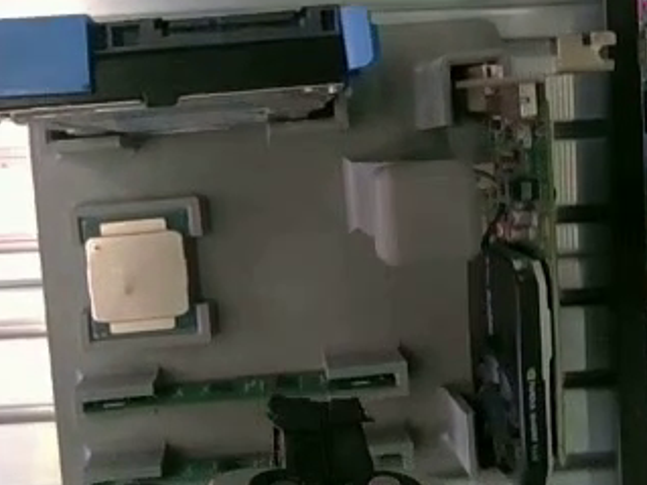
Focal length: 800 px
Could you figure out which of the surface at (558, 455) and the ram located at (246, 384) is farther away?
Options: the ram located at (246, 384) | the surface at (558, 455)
the ram located at (246, 384)
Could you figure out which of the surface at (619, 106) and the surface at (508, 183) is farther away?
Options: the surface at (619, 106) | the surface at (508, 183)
the surface at (619, 106)
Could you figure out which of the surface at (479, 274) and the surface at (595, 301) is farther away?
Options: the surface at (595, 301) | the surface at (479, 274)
the surface at (595, 301)
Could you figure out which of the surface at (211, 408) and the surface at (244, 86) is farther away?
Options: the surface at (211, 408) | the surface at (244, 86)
the surface at (211, 408)
